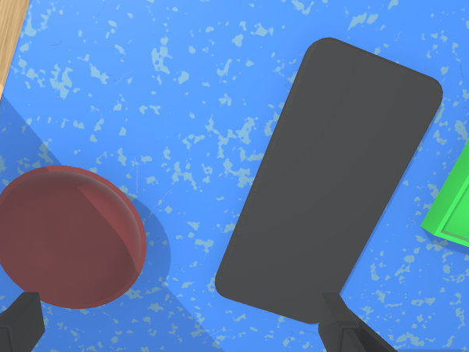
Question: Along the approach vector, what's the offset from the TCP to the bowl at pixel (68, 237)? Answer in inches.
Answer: 4.1 in

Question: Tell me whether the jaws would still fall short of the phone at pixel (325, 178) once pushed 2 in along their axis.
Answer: yes

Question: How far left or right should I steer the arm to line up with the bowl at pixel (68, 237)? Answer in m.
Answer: 0.077 m left

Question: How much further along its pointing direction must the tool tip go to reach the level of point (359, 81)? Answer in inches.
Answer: 3.8 in

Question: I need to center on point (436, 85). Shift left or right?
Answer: right

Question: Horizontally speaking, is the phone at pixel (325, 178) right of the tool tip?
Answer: yes

